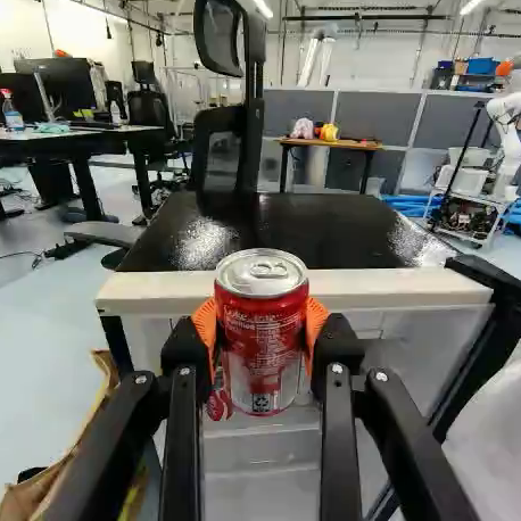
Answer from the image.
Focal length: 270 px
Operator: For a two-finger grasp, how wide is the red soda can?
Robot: 4.4 cm
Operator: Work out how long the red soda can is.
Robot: 11.1 cm
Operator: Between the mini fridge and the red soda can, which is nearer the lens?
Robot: the red soda can
